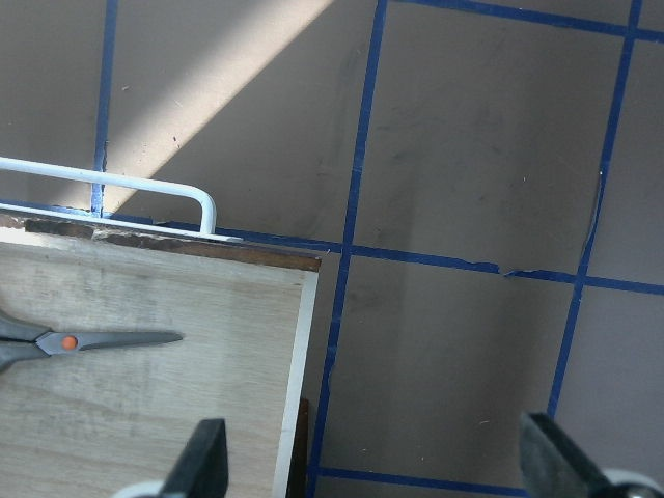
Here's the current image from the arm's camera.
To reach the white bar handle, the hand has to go left.
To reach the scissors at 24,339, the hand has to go left.
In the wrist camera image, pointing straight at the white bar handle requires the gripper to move up.
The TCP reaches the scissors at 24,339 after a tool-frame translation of 23.6 cm left, 2.5 cm down and 18.1 cm forward.
